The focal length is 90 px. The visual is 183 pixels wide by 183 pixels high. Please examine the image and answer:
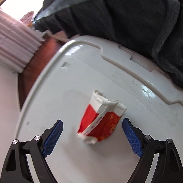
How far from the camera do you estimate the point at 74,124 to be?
0.489ft

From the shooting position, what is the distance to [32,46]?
117.6 cm

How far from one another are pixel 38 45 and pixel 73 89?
173.2 cm

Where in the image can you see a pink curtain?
(7, 46)

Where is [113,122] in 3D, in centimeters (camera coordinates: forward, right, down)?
(11.2, 3.1, 4.3)

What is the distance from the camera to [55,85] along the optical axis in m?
0.198

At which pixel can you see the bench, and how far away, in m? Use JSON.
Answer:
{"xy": [155, 106], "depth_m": 0.104}

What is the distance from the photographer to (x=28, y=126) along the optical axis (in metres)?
0.209

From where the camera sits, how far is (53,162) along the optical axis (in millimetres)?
140

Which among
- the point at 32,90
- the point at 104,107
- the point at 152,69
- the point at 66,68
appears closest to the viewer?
the point at 104,107

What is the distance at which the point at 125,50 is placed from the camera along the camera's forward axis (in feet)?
0.475

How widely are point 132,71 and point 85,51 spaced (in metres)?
0.121

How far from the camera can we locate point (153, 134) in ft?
0.302

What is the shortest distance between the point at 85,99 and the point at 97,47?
0.396 ft

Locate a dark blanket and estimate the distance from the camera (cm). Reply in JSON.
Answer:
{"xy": [134, 30], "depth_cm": 10.5}

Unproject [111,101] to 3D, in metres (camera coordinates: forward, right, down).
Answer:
(0.097, 0.022, 0.011)

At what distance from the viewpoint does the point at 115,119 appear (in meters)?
0.111

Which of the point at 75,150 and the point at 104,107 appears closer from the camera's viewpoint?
the point at 104,107

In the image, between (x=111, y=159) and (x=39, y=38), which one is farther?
(x=39, y=38)

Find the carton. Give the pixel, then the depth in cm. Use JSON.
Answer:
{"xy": [101, 119], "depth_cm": 10.2}

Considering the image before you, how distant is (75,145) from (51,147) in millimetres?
84
